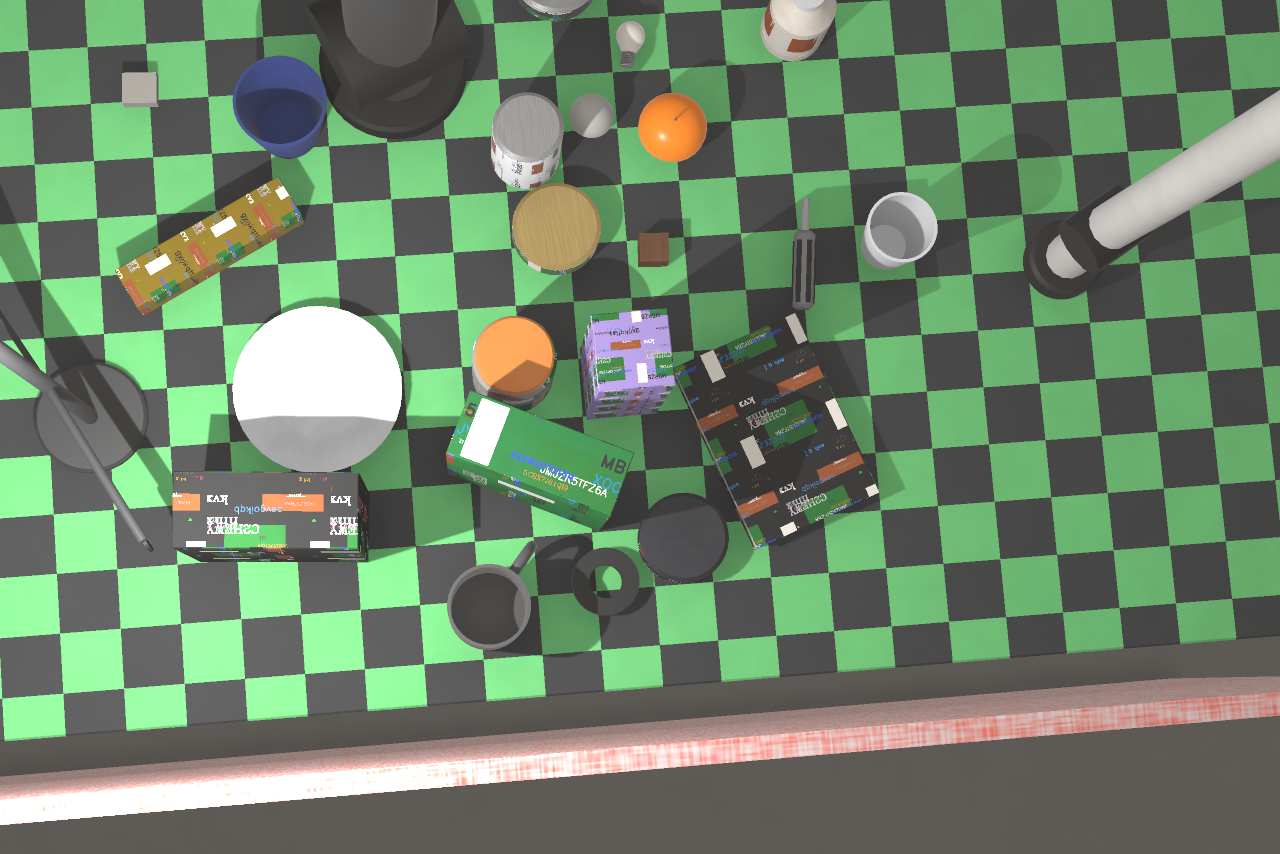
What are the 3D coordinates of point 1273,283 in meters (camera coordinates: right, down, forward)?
(0.627, -0.142, 2.281)

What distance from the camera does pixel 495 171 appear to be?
7.320 ft

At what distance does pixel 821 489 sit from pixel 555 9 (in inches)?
20.82

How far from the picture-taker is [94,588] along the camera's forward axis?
2163mm

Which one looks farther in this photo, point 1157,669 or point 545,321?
point 1157,669

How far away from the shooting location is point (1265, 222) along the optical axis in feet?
7.51

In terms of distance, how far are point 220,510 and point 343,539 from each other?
4.24 inches

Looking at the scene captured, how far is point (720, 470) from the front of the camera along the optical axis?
2.21 m

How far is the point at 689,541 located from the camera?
217.4 cm

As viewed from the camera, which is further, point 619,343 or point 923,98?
point 923,98

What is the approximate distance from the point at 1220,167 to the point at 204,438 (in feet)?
3.22

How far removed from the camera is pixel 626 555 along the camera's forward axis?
2184mm

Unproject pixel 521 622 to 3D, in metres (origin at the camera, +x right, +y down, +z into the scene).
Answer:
(-0.112, 0.185, 2.185)

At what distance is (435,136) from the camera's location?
7.338 feet

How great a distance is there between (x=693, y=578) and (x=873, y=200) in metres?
0.42

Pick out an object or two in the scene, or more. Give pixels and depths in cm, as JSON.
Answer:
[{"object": "can", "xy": [683, 538], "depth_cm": 217.4}, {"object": "cup", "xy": [898, 231], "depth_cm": 225.5}]

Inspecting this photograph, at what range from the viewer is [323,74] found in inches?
86.66

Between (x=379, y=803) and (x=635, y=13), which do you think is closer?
(x=635, y=13)
